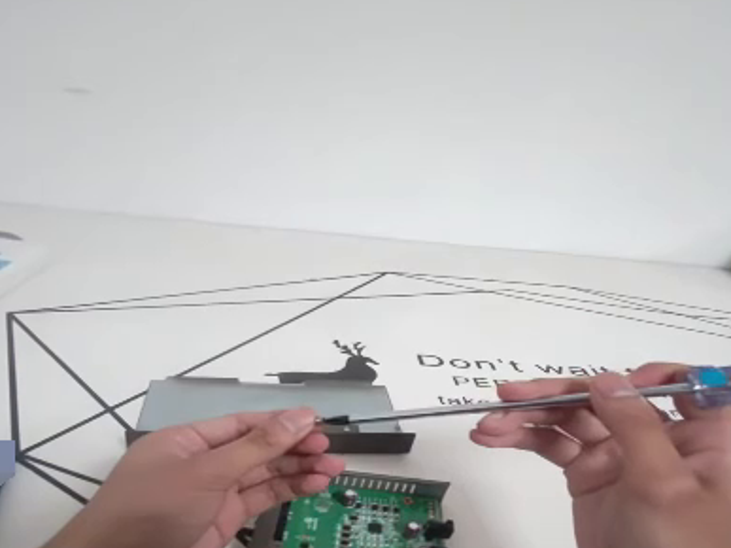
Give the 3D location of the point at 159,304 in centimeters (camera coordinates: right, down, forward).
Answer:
(-18.7, 3.8, 54.0)

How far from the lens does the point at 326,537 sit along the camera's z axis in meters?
0.290

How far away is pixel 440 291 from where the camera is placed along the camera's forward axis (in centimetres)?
65.4

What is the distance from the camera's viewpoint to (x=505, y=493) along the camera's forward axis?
1.140 feet

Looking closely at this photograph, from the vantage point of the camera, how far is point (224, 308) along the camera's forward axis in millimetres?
550

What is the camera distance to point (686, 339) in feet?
2.078

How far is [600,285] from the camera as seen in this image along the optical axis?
2.470 feet

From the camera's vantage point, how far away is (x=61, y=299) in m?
0.515

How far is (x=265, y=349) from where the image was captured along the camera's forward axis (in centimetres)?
48.9

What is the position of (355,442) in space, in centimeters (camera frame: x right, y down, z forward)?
(-0.7, 14.3, 36.4)

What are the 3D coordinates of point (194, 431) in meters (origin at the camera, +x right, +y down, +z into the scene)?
(-0.079, 0.096, 0.263)

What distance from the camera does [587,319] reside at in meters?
0.644
